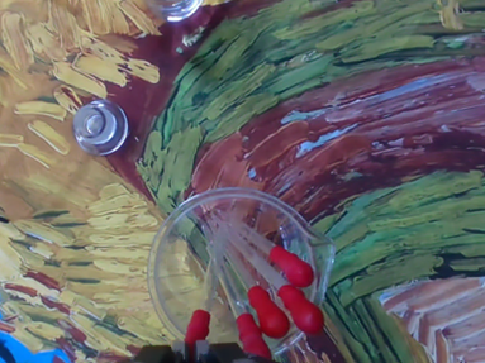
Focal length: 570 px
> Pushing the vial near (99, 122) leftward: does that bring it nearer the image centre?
no
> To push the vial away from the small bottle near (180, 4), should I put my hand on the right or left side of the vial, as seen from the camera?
right
